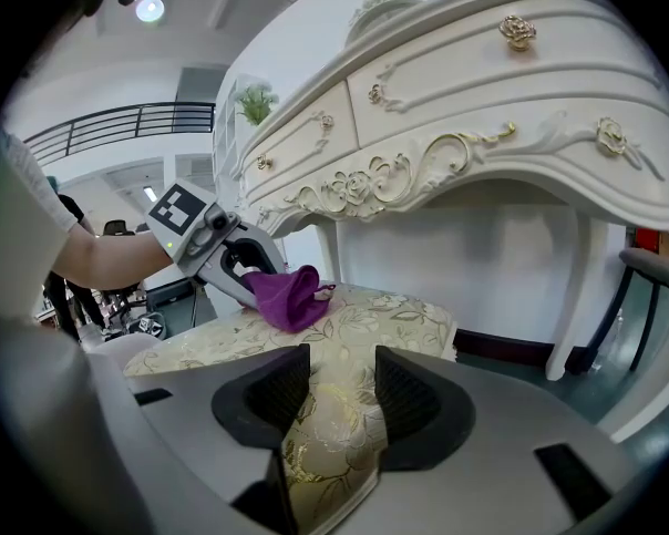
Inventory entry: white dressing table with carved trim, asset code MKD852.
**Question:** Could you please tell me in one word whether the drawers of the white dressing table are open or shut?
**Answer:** Shut

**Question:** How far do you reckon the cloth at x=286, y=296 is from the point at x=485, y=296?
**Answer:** 60 cm

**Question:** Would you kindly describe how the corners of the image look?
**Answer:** Dark, with fisheye-style vignetting

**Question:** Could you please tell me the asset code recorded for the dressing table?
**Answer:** The asset code recorded for the dressing table is MKD852.

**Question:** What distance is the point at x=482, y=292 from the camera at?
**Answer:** 43 cm

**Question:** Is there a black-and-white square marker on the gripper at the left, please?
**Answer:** Yes, the gripper at the left has a black-and-white square marker on it.

